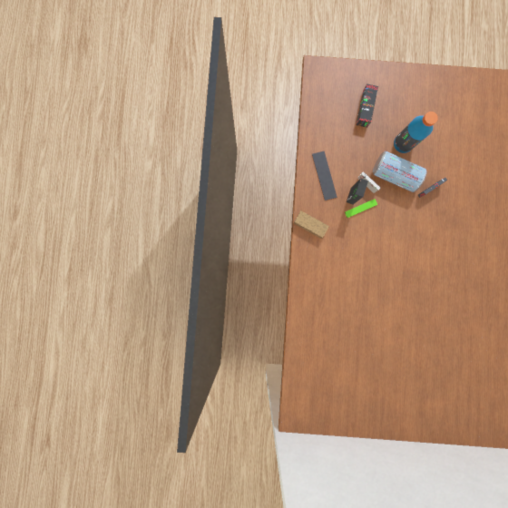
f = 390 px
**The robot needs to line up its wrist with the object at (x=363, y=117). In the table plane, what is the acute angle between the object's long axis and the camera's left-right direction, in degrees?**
78

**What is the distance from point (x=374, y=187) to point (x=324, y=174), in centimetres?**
13.6

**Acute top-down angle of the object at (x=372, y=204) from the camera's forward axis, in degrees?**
64

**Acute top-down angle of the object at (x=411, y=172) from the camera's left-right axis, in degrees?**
25

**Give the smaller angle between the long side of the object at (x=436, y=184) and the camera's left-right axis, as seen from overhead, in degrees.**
33

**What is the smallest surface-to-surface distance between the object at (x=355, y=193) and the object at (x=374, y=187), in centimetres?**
2.3

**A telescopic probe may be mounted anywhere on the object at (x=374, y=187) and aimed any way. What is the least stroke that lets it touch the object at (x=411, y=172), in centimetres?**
1.9

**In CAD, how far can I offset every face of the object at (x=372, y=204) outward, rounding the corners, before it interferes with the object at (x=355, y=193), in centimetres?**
0.9

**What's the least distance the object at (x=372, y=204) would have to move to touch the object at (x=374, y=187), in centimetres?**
1.6

